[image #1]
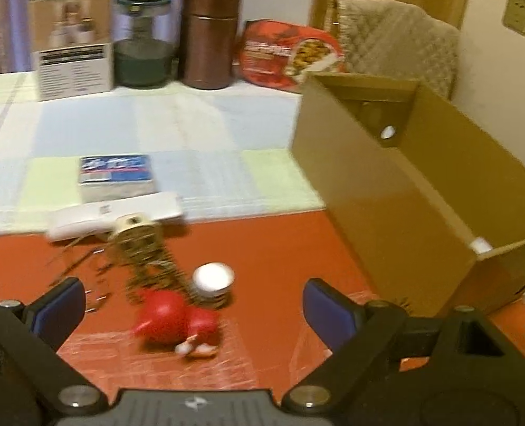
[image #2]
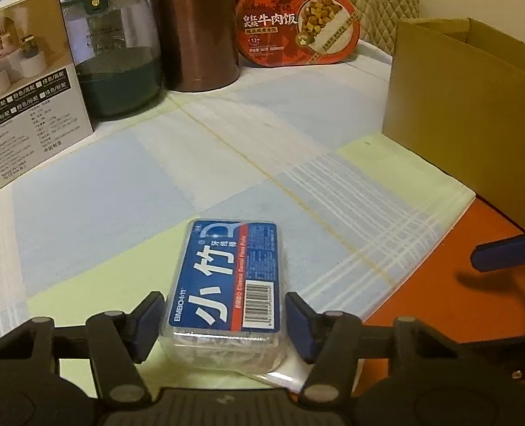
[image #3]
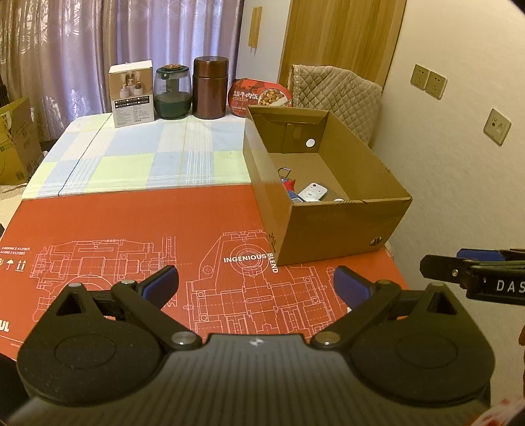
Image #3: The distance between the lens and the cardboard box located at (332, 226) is 32.9 cm.
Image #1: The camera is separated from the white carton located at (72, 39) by 52.3 cm.
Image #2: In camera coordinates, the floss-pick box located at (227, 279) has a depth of 14.8 cm.
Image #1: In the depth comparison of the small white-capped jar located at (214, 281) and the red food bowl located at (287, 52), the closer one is the small white-capped jar.
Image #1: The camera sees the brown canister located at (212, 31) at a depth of 62.2 cm.
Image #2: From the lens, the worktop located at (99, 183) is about 27.6 cm away.
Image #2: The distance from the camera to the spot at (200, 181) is 27.9 cm.
